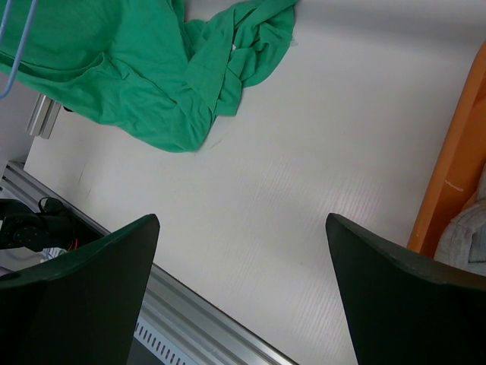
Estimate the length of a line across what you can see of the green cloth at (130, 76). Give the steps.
Real size ≈ 36.8 cm
Opposite edges: (17, 76), (267, 76)
Size in the image = 267 − 17 = 250 px
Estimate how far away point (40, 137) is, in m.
0.68
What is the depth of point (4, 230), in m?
0.47
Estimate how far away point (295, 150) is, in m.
0.43
